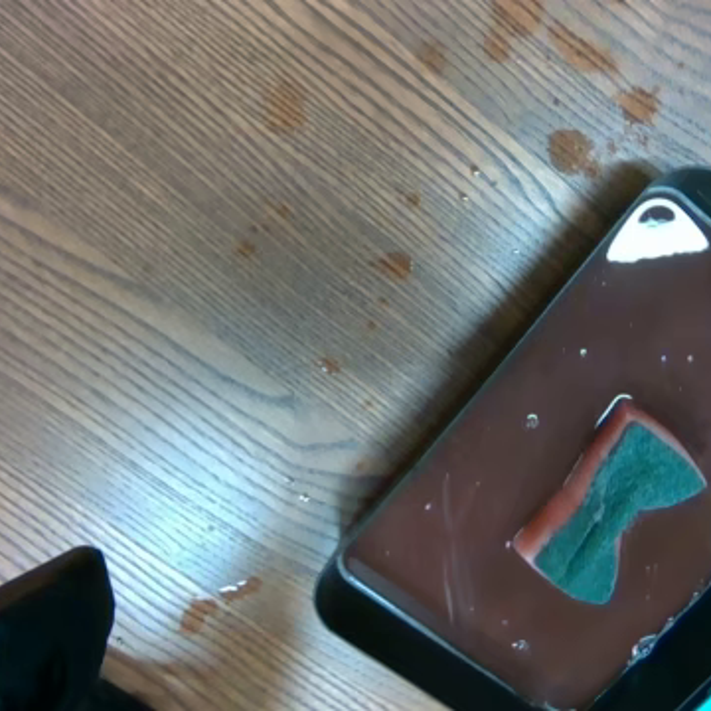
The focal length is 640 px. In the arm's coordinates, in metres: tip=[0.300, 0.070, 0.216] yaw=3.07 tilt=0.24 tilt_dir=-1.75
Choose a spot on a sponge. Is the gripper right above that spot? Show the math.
Sponge: pixel (632, 474)
Spot straight below the gripper: (409, 326)
Gap right in the image ≈ 0.106 m
Gap up in the image ≈ -0.067 m
Image right, in the arm's axes = (cos(yaw), sin(yaw)) = (cos(3.07), sin(3.07)) = (-0.997, 0.072)
Image up, in the arm's axes = (-sin(yaw), cos(yaw)) = (-0.072, -0.997)
Move = gap right × image right + gap up × image up = 0.106 × (-0.997, 0.072) + (-0.067) × (-0.072, -0.997) = (-0.101, 0.074) m
New position = tip + move = (0.300, 0.070) + (-0.101, 0.074) = (0.199, 0.144) m
Length of the move = √((-0.101)² + 0.074²) = 0.125 m
Lined up (within 0.02 m)? 0.125 ≥ 0.02, so no
